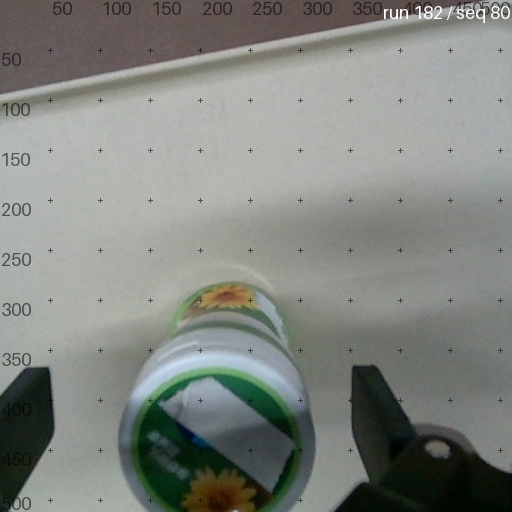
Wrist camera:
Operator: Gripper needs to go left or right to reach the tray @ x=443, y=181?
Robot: right
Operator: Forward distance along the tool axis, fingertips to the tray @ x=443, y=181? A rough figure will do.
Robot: 7 centimetres
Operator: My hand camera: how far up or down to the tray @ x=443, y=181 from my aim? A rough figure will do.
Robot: up: 5 centimetres
